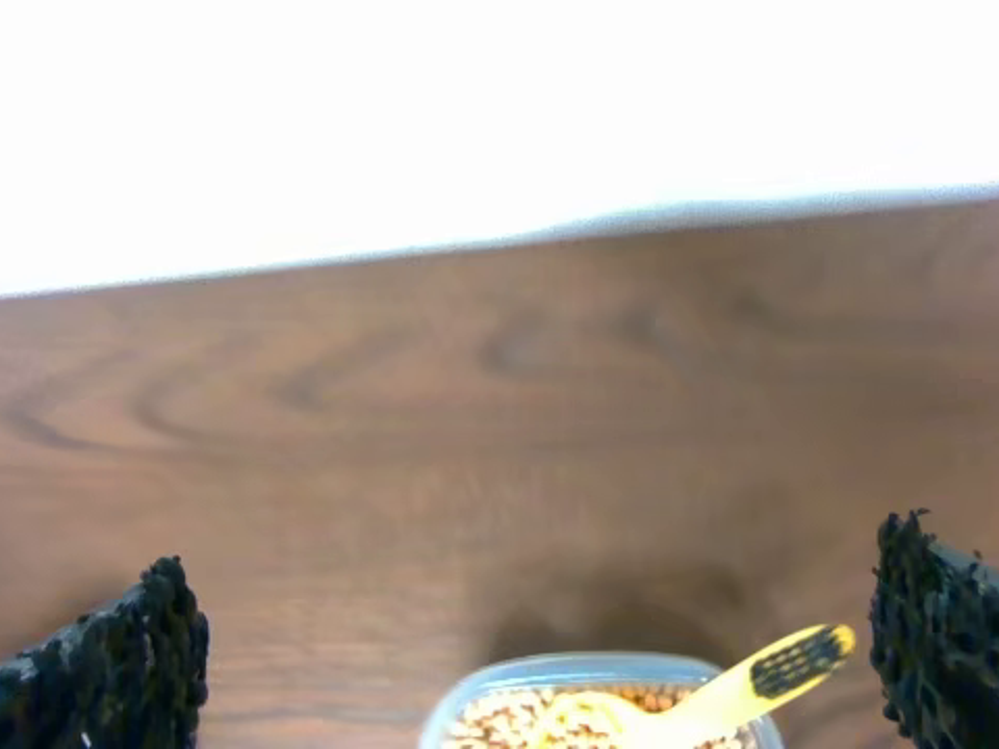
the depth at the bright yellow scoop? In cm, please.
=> 29.5
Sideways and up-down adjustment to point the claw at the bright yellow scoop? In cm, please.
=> 12.1 to the right and 16.9 down
